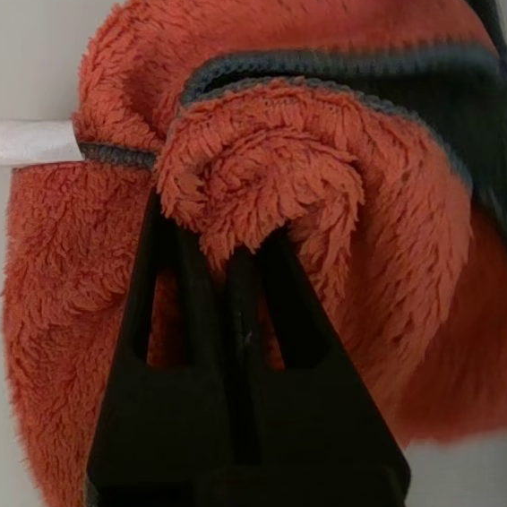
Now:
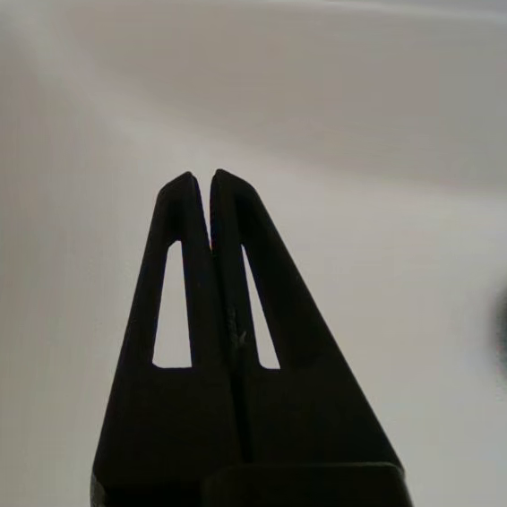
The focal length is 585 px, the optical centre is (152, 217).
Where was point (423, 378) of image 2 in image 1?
out of view
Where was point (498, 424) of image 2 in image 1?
out of view
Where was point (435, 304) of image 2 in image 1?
out of view
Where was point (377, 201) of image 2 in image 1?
out of view
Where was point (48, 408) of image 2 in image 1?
out of view
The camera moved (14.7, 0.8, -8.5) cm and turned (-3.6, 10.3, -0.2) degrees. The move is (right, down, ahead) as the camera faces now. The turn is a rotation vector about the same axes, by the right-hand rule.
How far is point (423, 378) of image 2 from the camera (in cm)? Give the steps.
In image 1: out of view, so can't triangulate
Estimated depth ≈ 27.8 cm
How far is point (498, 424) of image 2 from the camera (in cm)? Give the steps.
In image 1: out of view, so can't triangulate
Estimated depth ≈ 27.8 cm
